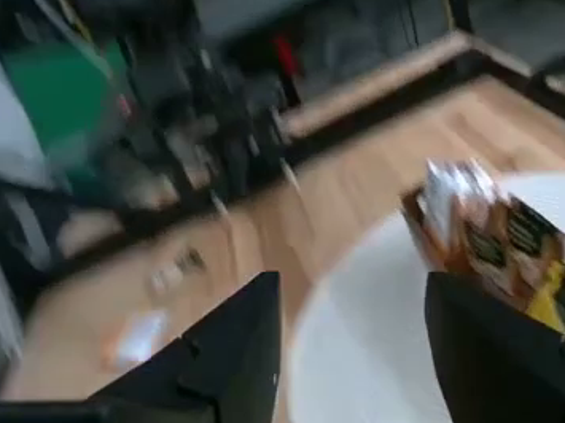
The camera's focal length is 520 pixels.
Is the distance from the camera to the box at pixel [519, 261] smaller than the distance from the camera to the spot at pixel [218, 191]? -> yes
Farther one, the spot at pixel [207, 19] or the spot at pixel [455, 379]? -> spot at pixel [207, 19]
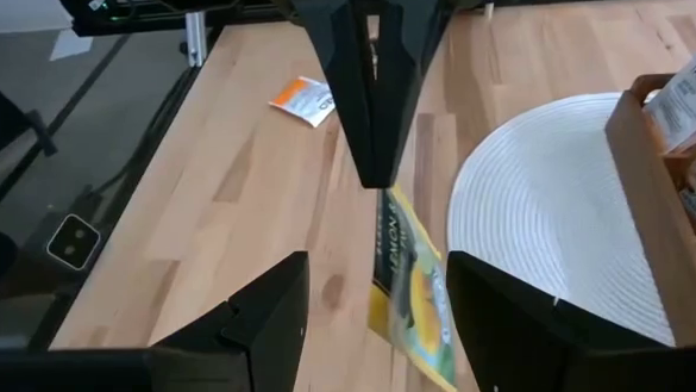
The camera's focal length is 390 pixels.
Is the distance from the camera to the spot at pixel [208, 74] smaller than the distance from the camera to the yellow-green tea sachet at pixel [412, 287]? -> no
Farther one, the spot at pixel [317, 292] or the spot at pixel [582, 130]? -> spot at pixel [582, 130]
